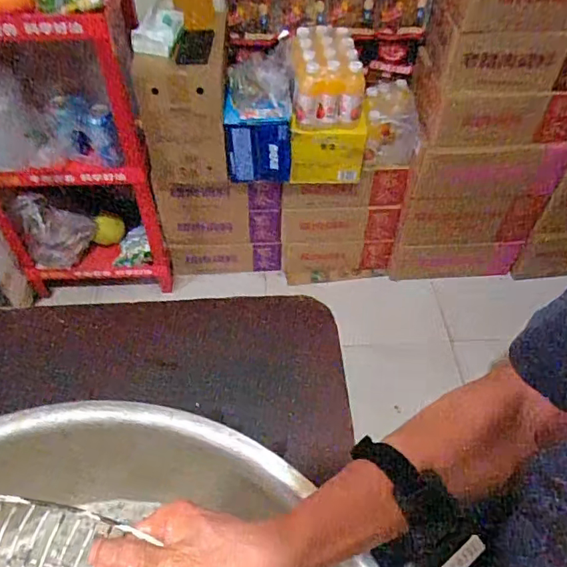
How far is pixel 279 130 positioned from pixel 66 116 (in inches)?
20.46

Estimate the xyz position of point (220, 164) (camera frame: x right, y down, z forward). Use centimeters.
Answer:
(-16.7, -31.6, 135.9)

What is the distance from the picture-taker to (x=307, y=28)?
1.28m

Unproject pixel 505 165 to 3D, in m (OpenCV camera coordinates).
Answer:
(0.593, -0.316, 1.396)

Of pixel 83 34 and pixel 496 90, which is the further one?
pixel 496 90

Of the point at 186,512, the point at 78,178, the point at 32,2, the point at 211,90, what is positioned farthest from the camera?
the point at 78,178

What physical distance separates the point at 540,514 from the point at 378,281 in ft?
4.57

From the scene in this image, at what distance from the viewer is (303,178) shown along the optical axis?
4.630 feet

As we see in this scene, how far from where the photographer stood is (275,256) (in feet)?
5.53

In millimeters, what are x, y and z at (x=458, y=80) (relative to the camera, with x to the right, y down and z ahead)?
(414, -483, 1237)

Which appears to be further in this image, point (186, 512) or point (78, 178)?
point (78, 178)

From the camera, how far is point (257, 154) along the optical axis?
1.34 meters

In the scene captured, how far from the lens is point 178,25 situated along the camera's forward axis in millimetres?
1196

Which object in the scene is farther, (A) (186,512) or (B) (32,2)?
(B) (32,2)

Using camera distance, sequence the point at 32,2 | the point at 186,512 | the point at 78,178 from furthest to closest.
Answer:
the point at 78,178 → the point at 32,2 → the point at 186,512

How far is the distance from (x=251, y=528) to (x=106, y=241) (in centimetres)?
139.0

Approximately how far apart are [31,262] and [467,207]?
4.262ft

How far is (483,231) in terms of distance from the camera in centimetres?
157.4

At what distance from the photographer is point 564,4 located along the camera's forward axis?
1.06m

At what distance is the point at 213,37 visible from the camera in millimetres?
1251

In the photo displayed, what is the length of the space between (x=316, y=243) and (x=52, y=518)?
1.35m

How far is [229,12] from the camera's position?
1.26 metres

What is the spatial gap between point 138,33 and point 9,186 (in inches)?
20.84
